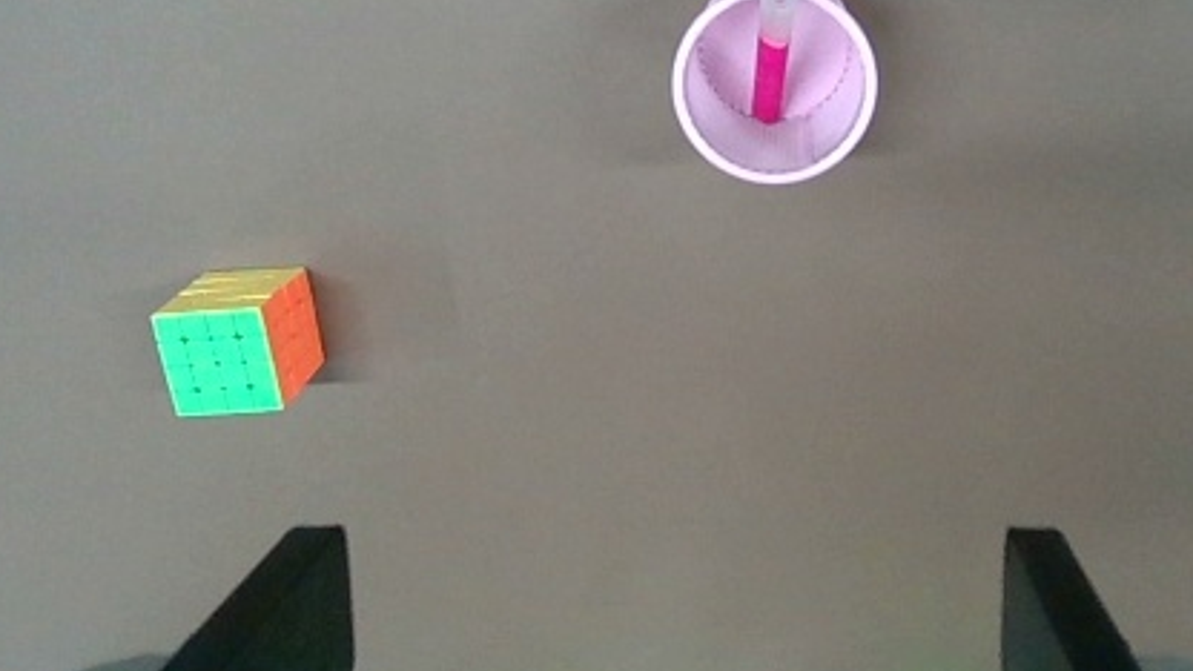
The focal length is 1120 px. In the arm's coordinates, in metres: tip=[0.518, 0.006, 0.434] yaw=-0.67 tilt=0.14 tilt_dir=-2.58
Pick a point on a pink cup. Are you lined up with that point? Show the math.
Pink cup: at (775, 84)
Going straight down, the gripper lands at: (766, 115)
Offset right in the picture: about 0.005 m
Offset up in the picture: about 0.019 m
Picture right, in the arm's axes = (cos(yaw), sin(yaw)) = (cos(-0.67), sin(-0.67)) = (0.784, -0.621)
Picture up, in the arm's axes = (-sin(yaw), cos(yaw)) = (0.621, 0.784)
Move = offset right * picture right + offset up * picture up = 0.005 * (0.784, -0.621) + 0.019 * (0.621, 0.784) = (0.016, 0.012) m
Goal = tip + move = (0.518, 0.006) + (0.016, 0.012) = (0.534, 0.018) m
Distance to move = sqrt(0.016^2 + 0.012^2) = 0.02000 m
Lined up (within 0.02 m)? 0.02000 >= 0.02, so no
